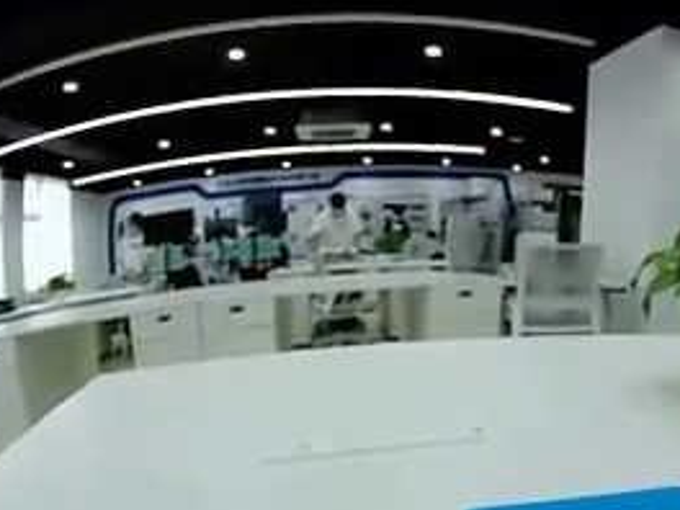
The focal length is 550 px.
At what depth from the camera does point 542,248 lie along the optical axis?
2.937 metres

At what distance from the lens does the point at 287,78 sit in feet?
16.352

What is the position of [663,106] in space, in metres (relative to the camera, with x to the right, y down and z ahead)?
(1.760, -1.012, 2.758)

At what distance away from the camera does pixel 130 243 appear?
18.885 ft

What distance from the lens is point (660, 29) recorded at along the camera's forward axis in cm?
278.3

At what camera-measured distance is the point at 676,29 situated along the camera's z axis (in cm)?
277.4

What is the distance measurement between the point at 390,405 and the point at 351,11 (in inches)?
141.67

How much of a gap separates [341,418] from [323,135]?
5.218m

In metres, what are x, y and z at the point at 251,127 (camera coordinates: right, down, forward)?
(-1.036, -1.435, 5.886)

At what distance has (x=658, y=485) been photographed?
15.90 inches

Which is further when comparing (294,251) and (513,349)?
(294,251)

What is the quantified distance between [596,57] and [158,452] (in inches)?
159.89

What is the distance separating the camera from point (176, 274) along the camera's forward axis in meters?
5.508

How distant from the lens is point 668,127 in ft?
9.012

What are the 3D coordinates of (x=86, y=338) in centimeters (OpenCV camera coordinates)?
(-182.1, 41.3, 355.2)

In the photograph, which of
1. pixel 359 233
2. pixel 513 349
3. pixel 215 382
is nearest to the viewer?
pixel 215 382

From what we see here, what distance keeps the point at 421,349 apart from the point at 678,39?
9.669 feet

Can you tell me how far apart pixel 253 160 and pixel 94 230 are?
7.679 ft

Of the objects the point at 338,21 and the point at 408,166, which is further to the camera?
the point at 408,166

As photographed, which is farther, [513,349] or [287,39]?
[287,39]

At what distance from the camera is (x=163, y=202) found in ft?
20.423

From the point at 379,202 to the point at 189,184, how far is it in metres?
2.239

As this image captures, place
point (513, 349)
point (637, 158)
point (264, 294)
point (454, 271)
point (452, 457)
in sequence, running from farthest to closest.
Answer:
point (454, 271) → point (637, 158) → point (264, 294) → point (513, 349) → point (452, 457)
